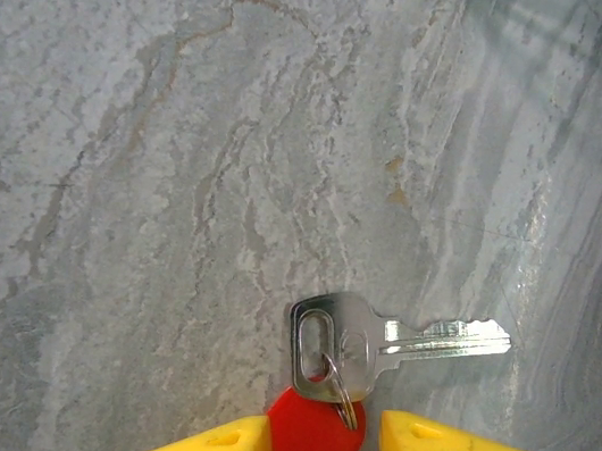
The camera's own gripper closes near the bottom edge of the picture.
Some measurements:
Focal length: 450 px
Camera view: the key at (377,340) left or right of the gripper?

Right!

